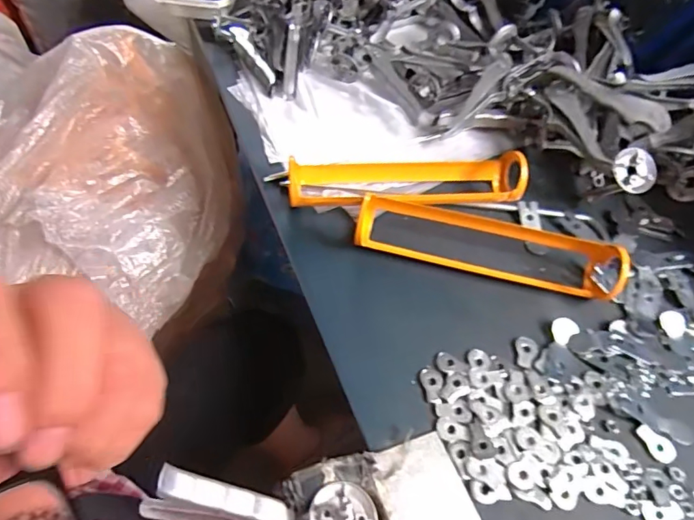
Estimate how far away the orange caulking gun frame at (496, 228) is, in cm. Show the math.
Endpoints: (357, 219), (629, 277)
Actual size ≈ 27.6 cm
Size in pixels = sqrt((629 - 357)^2 + (277 - 219)^2) = 278 px
Focal length ≈ 480 px
Distance = focal length * actual size / size in pixels = 480 * 27.6 / 278 = 47.7 cm
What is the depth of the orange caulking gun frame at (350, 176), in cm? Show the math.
Endpoints: (288, 186), (528, 176)
Actual size ≈ 26.2 cm
Size in pixels = sqrt((528 - 288)^2 + (186 - 176)^2) = 240 px
Distance = focal length * actual size / size in pixels = 480 * 26.2 / 240 = 52.4 cm
